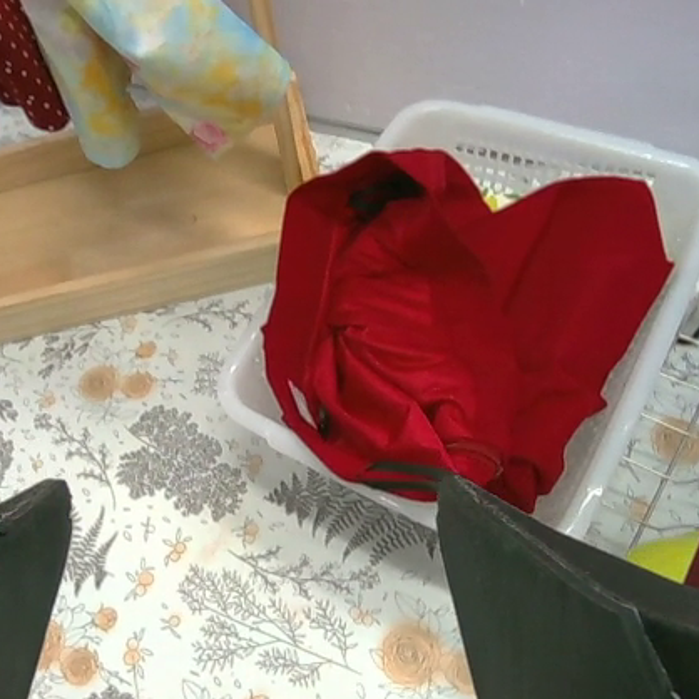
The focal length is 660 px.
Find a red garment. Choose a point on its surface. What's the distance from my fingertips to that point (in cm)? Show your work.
Where the fingertips would meet: at (253, 493), depth ≈ 14.9 cm
Red garment: at (443, 301), depth ≈ 46.7 cm
Forward = object depth − fingertip depth = 46.7 − 14.9 = 31.8 cm
Right of the fingertips ≈ 13.2 cm
Down from the fingertips ≈ -9.5 cm
Straight-line distance = √(forward² + right² + down²) = √(31.8² + 13.2² + (-9.5)²) = 35.7 cm
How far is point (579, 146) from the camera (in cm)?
52.0
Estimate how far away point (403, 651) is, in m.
0.471
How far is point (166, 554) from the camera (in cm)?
53.8
